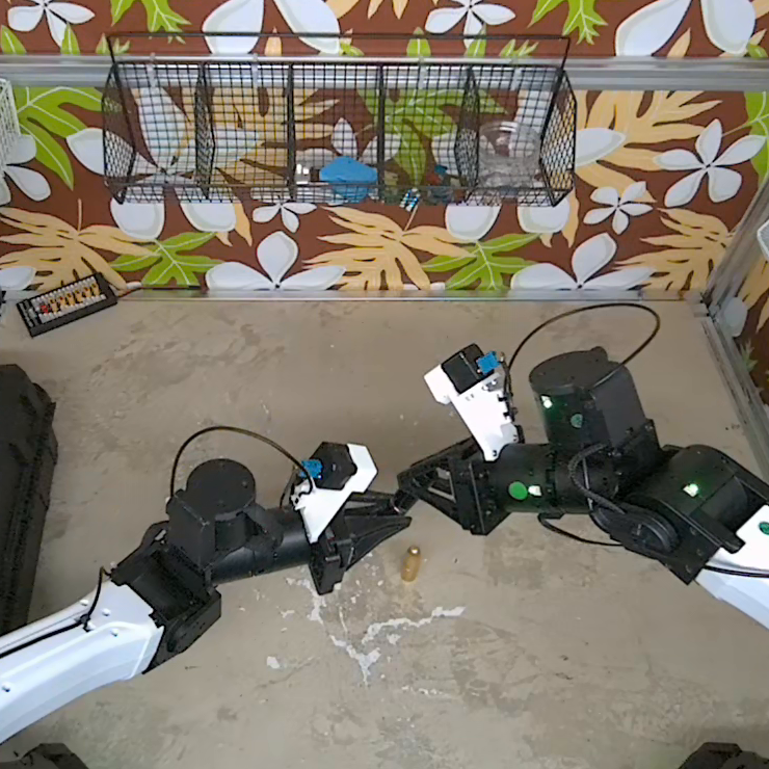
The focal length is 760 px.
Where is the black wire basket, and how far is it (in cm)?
(240, 120), 102.7 cm
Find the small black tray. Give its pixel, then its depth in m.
(59, 303), 1.192 m
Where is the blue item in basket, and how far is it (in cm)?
(351, 179), 95.6 cm
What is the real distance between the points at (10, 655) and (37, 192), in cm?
78.8
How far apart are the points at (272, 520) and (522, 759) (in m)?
0.404
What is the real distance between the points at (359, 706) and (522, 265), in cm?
72.4
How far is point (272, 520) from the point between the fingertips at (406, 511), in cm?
13.6
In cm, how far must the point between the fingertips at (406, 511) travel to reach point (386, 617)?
23.7
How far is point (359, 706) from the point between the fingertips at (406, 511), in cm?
26.2
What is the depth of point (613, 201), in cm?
113.4
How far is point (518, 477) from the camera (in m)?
0.606
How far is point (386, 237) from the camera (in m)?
1.183
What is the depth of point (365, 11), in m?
0.906
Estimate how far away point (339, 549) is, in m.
0.662
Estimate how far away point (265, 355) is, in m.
1.162
